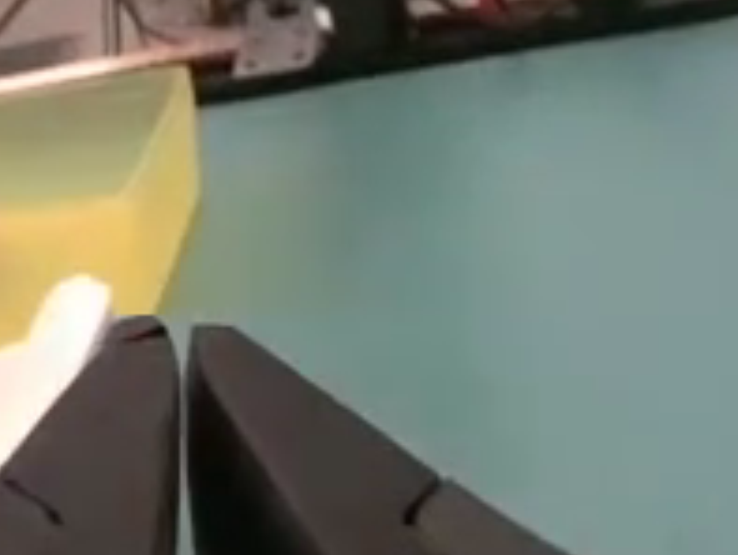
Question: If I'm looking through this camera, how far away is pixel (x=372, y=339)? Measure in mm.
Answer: 430 mm.

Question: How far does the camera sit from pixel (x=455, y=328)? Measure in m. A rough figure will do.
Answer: That's 0.43 m.

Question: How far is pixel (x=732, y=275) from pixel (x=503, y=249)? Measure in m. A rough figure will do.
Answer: roughly 0.08 m

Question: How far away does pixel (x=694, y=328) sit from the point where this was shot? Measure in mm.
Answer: The camera is 405 mm from pixel (x=694, y=328).

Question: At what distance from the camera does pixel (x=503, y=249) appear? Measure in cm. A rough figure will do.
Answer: Estimated at 46 cm.

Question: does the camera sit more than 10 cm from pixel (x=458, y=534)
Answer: nope

